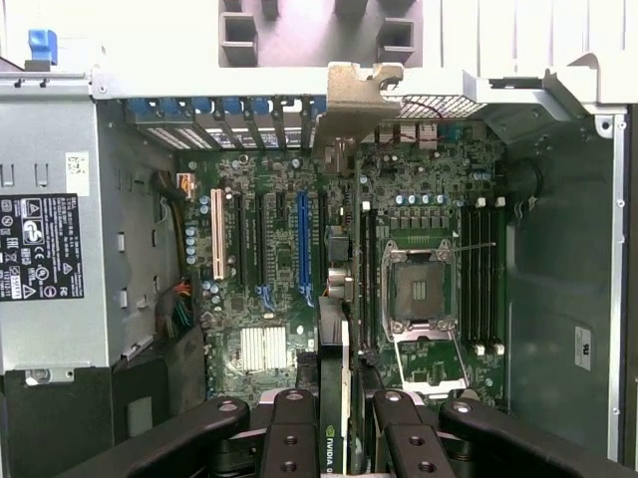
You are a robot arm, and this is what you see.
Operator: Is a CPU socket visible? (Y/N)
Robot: Y
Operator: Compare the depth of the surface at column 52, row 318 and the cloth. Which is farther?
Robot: No cloth in this image
